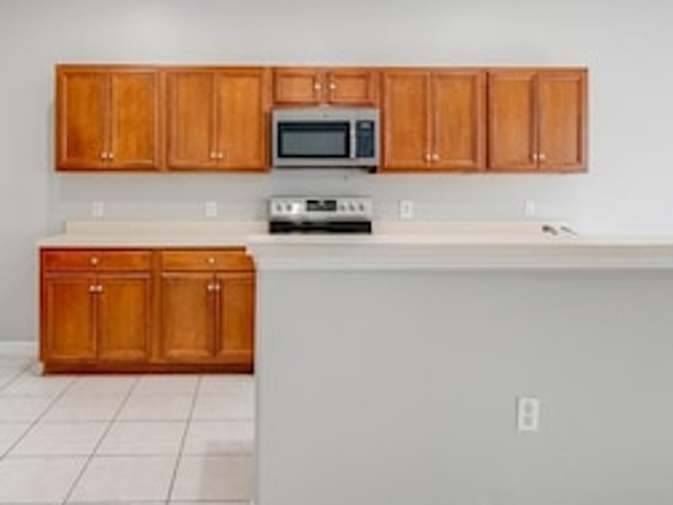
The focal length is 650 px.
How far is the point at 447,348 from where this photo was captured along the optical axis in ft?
7.96

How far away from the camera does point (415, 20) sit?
4979 mm

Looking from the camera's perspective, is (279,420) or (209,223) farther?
(209,223)

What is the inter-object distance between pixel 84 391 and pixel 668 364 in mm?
3195

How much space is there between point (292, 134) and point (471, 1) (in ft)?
5.92

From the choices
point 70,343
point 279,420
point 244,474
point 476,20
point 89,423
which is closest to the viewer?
point 279,420

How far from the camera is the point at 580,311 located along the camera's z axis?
249 centimetres

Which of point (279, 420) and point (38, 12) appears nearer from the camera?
point (279, 420)

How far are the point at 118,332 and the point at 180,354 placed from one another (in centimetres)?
44

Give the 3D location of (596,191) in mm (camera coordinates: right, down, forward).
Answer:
(1979, -516, 5330)

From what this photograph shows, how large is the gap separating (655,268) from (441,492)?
1103mm

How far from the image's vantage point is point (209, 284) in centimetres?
443

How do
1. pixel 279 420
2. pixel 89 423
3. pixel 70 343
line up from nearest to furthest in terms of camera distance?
1. pixel 279 420
2. pixel 89 423
3. pixel 70 343

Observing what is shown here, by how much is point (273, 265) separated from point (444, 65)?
3288mm

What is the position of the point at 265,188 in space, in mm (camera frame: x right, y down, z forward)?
(-579, -515, 4940)

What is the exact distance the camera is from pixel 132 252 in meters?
4.31

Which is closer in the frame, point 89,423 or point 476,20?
point 89,423

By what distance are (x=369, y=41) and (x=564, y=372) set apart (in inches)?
128

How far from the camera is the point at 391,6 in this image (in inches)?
195

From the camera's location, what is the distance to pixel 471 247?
2.32m

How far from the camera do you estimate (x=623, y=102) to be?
17.3 feet

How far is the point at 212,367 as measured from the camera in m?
4.51

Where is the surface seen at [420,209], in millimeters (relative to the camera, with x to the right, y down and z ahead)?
(607, -359, 5122)
